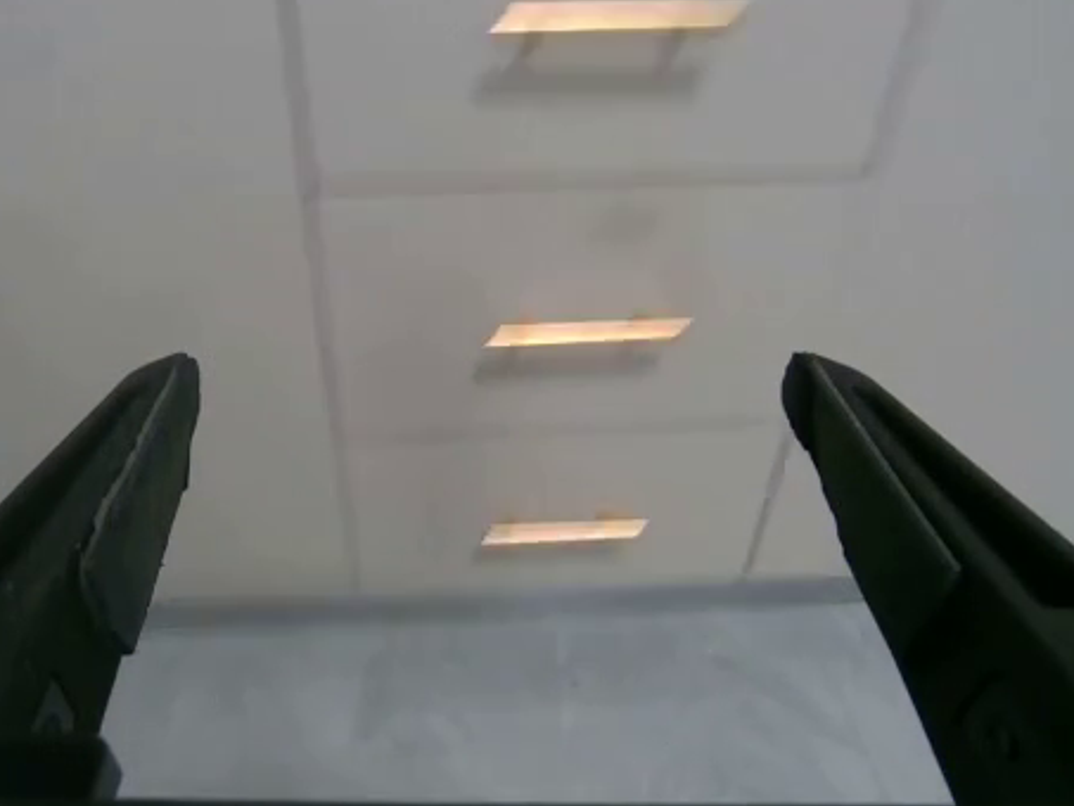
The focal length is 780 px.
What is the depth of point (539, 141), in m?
0.513
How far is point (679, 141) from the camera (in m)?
0.515
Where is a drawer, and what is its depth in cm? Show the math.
Location: (752, 98)
Edges: (309, 78), (887, 78)
Apparent size = 887 - 309 = 578 px
Real size ~ 37.2 cm
Depth = focal length * real size / apparent size = 780 * 37.2 / 578 = 50.2 cm
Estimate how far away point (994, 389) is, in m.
0.648
